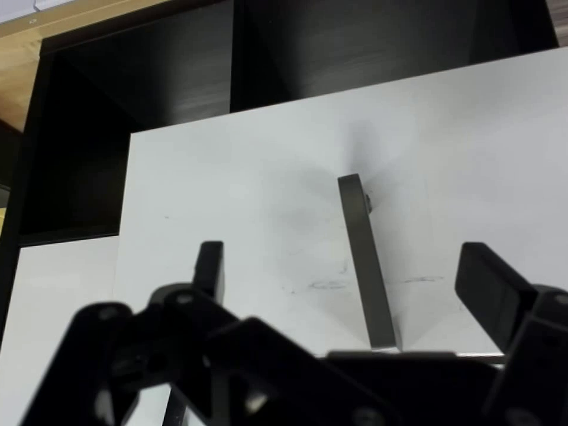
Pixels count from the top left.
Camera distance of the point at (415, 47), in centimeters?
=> 76.3 centimeters
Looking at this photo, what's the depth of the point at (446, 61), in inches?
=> 31.6 inches
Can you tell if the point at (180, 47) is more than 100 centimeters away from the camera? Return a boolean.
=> false
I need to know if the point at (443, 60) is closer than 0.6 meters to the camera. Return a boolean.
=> false
